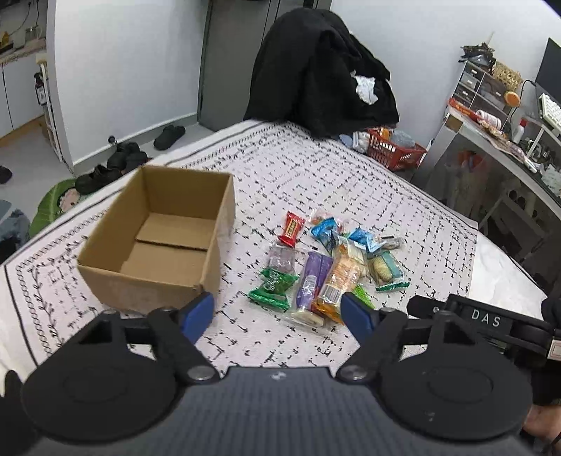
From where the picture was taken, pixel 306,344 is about 293 millimeters away.
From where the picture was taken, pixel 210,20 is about 1118 millimeters away.
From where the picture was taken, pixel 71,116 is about 863 millimeters away.
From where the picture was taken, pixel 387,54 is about 787 millimeters away.
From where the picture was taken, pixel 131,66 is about 978 millimeters away.
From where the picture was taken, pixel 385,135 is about 684 millimeters away.
